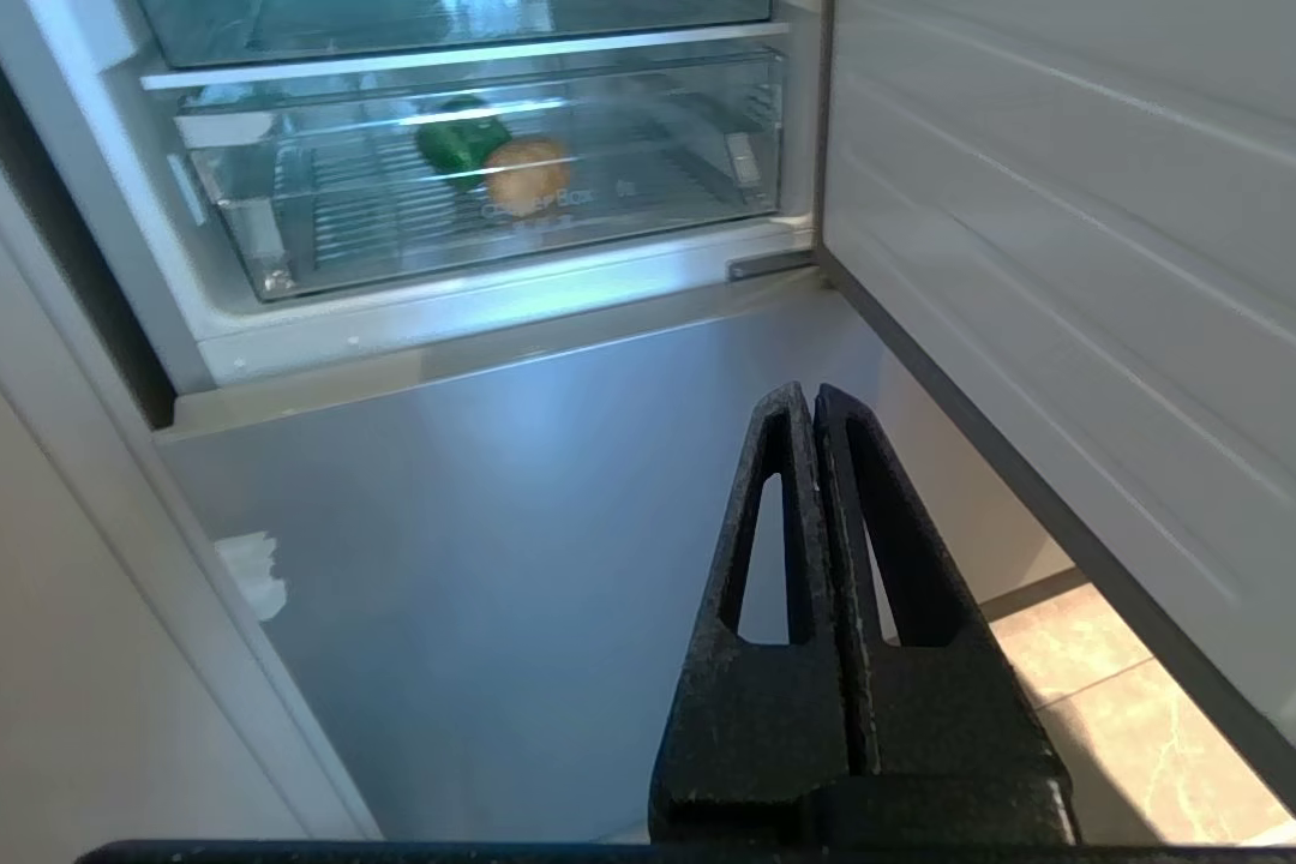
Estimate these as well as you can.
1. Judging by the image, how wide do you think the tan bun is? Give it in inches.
2.7
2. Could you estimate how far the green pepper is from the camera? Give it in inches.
24.5
